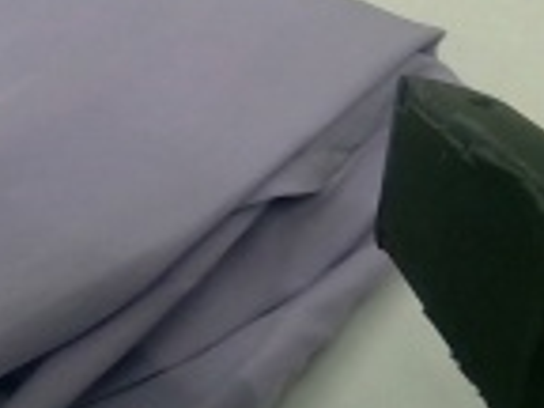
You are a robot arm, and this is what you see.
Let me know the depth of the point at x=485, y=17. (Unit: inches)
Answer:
8.2 inches
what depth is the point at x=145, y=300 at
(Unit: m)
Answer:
0.141 metres
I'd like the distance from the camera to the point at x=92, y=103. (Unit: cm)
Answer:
16.6 centimetres
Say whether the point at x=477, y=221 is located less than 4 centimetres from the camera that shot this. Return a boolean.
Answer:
False
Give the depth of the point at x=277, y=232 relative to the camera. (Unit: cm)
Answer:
15.7 centimetres
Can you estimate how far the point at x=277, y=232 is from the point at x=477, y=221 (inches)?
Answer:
2.8 inches
